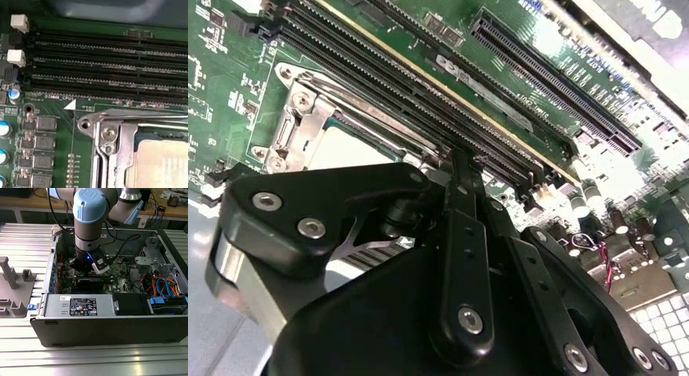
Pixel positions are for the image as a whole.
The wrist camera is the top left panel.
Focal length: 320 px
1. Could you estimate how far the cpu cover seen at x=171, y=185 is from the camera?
16.6 centimeters
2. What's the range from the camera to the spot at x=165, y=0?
17.7 centimeters
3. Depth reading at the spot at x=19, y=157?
16.9 centimeters
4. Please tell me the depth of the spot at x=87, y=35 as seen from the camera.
19.0 centimeters
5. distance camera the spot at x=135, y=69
18.8 centimeters
